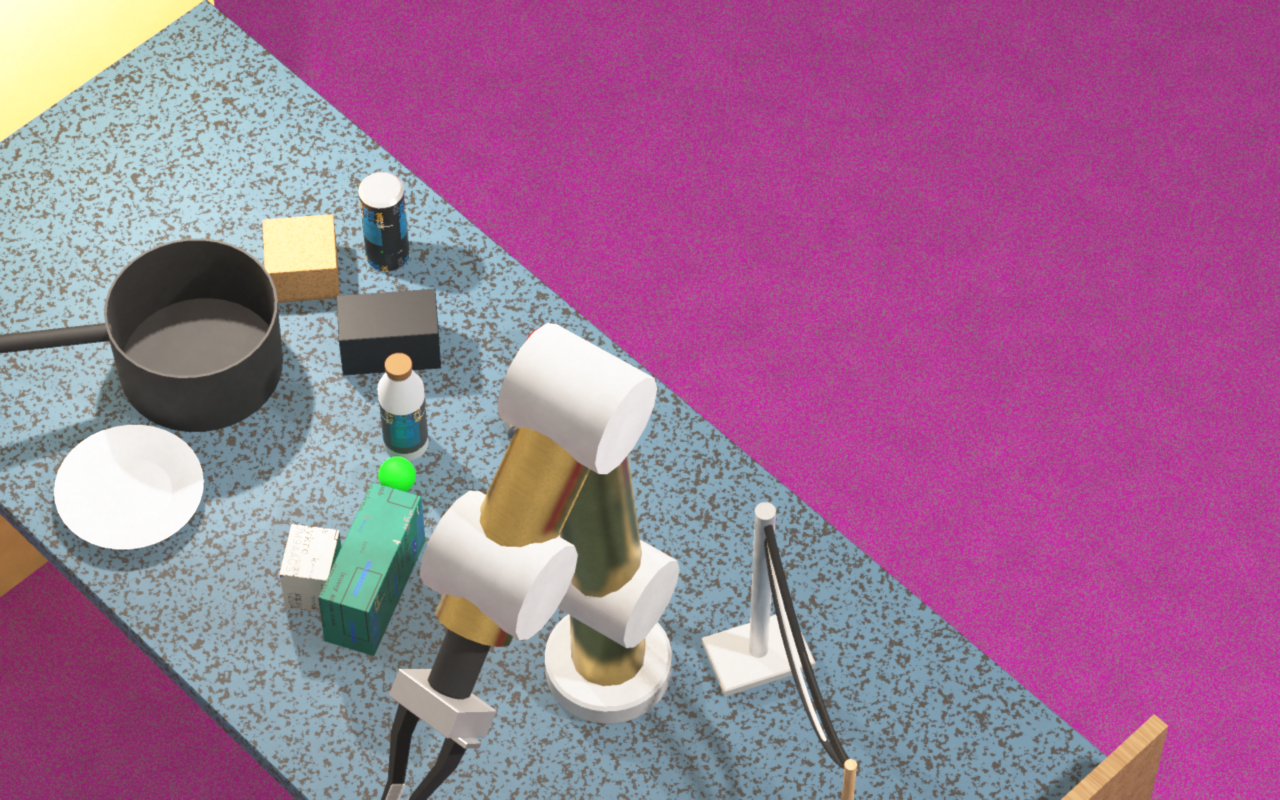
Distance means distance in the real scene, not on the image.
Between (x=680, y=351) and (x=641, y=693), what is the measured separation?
4.753 feet

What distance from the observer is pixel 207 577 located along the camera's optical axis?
13.439ft

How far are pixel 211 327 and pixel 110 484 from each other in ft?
0.804

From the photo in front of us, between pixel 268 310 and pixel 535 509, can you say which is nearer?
pixel 535 509

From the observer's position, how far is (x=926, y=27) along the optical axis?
571.8 centimetres

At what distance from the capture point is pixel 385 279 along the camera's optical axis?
433.5 centimetres

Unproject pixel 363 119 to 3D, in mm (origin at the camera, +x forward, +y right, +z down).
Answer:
(5614, -430, -436)

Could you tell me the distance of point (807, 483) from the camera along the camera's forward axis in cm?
522.8

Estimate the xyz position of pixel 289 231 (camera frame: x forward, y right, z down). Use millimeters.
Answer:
(4299, -417, -201)

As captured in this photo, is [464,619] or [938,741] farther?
[938,741]

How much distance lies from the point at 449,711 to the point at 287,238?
90.8cm

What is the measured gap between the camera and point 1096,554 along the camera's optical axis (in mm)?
5158

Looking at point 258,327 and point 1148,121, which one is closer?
point 258,327

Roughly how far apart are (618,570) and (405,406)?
442 millimetres

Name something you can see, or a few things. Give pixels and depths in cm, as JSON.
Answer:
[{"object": "box", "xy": [372, 569], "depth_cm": 399.1}]

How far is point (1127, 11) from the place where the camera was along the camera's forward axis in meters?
5.737

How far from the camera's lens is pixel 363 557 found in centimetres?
400.0

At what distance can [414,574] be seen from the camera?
409.8cm
